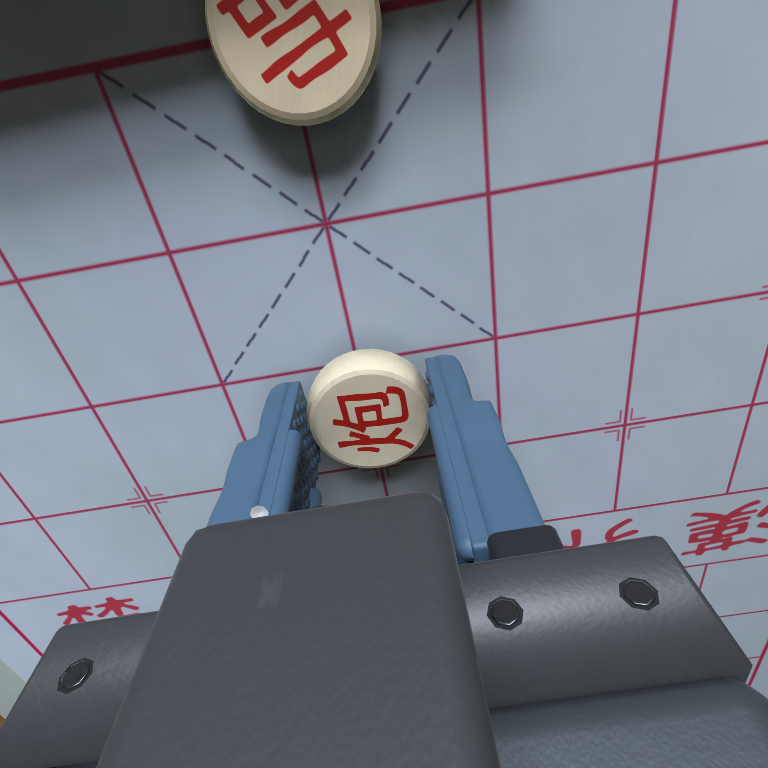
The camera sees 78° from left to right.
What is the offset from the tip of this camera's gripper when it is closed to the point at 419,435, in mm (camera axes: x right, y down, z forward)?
(16, 10, -8)

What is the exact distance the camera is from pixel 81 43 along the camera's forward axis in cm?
11.8

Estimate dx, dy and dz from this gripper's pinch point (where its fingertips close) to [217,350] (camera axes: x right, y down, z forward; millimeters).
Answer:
(-53, -18, 4)

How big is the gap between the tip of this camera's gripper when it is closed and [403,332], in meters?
0.027

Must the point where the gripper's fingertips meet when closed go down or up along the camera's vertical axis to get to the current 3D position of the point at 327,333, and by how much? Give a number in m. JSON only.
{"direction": "up", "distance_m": 0.024}

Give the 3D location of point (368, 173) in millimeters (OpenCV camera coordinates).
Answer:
(-4, -61, 136)

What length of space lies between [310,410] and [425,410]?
0.035m

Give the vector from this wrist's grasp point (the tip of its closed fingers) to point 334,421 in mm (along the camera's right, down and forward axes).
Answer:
(-11, 5, -12)

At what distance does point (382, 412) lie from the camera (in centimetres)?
14.5

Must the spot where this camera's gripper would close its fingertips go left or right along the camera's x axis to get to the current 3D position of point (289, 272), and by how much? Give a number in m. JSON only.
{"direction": "left", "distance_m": 0.025}

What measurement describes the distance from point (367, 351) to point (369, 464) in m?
0.038

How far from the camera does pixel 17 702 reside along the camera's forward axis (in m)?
0.065

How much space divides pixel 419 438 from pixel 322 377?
0.120 ft

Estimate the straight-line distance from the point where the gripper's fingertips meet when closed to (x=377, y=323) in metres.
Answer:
0.027

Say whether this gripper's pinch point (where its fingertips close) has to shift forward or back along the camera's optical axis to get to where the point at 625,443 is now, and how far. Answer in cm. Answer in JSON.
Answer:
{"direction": "forward", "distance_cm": 3.3}

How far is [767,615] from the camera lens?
258 millimetres

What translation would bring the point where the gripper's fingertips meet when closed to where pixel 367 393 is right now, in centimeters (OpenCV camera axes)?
(0.0, -0.4, -1.7)

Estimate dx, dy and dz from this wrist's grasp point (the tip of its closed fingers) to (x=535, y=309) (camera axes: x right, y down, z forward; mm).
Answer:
(56, -32, 2)

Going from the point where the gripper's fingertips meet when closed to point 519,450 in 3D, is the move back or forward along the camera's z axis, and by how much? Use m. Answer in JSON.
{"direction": "forward", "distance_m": 0.033}

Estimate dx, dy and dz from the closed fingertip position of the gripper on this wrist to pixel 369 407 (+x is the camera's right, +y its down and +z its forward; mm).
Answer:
(0, 0, -14)
